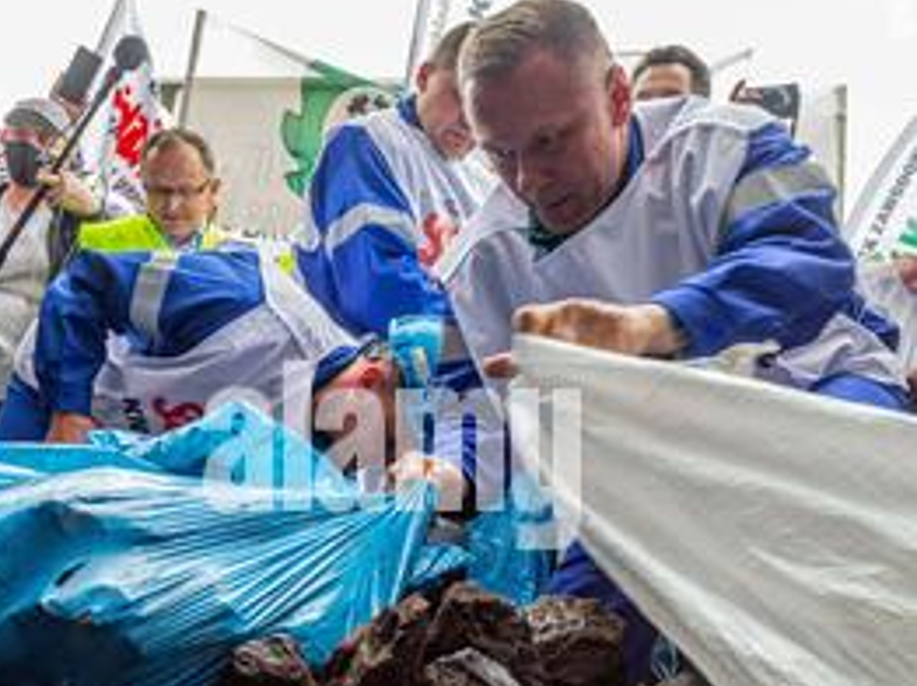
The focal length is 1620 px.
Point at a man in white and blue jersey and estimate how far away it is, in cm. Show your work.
Location: (393, 201)
Edges: (344, 327), (463, 26)
Size in the image = √((463 - 344)² + (327 - 26)²) = 324 px
Actual size ≈ 56.5 cm
Depth = focal length · actual size / size in the image = 1620 · 56.5 / 324 = 282.5 cm
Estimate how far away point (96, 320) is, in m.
2.63
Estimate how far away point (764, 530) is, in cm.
163.6
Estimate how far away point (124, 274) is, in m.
2.60
